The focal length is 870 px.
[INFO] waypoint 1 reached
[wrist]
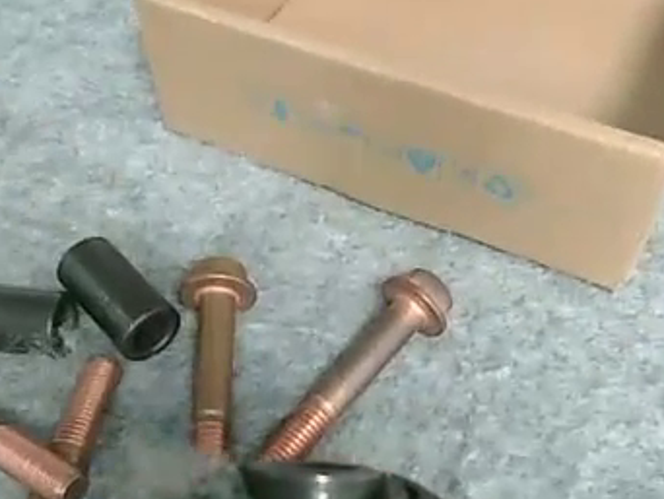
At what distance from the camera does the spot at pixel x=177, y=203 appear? 26.8 cm.
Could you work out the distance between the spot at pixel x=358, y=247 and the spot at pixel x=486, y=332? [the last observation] 4.6 cm.
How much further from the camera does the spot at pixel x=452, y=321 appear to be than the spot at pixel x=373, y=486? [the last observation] 11.8 cm.
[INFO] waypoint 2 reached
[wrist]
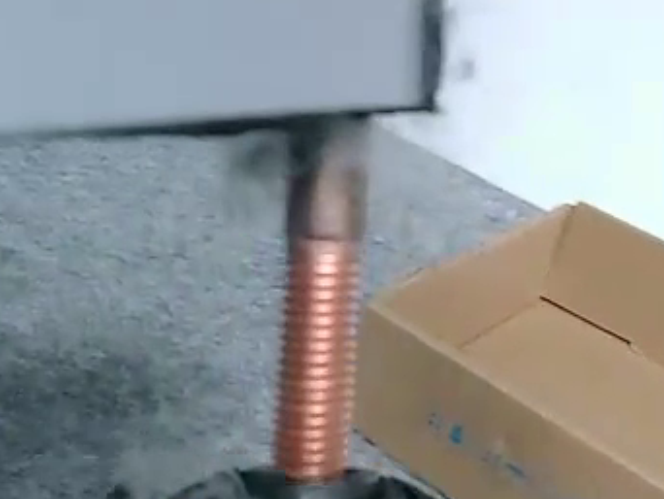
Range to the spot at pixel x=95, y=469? 26.5 cm.
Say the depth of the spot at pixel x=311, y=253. 11.4 cm.
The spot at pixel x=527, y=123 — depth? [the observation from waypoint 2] 49.6 cm.
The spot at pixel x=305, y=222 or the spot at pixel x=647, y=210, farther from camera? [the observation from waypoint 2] The spot at pixel x=647, y=210.
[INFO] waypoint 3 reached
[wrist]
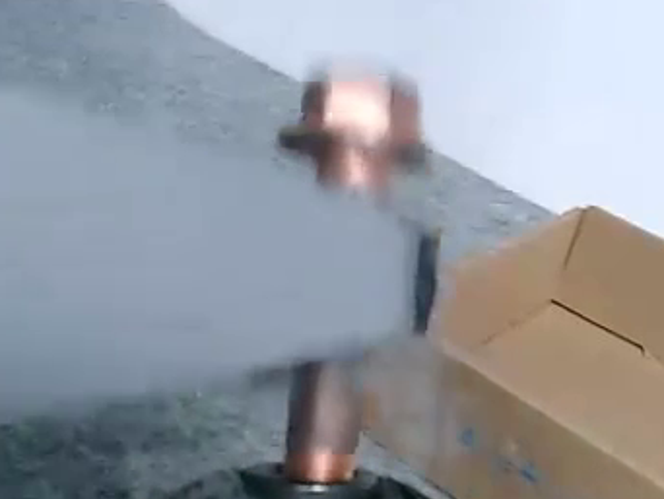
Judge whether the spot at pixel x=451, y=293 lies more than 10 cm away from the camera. Yes.
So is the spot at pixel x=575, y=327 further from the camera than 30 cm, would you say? Yes.
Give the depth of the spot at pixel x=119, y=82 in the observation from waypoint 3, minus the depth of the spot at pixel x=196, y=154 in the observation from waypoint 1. 25.3 cm.
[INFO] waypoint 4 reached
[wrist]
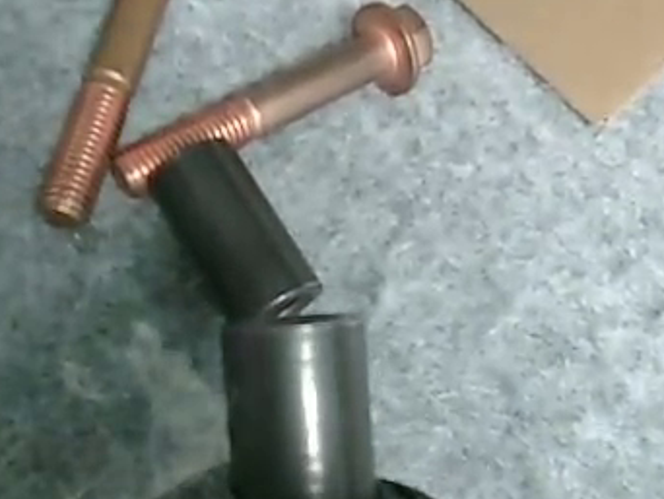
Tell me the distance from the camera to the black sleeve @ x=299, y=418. 11.4 cm.
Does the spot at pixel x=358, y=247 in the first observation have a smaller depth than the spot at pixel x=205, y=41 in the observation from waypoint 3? Yes.
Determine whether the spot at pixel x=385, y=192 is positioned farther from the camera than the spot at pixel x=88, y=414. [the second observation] Yes.
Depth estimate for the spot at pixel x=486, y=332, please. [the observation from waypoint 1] 23.5 cm.
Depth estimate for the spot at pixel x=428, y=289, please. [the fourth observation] 18.0 cm.
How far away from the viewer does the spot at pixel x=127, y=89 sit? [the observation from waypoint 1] 30.1 cm.
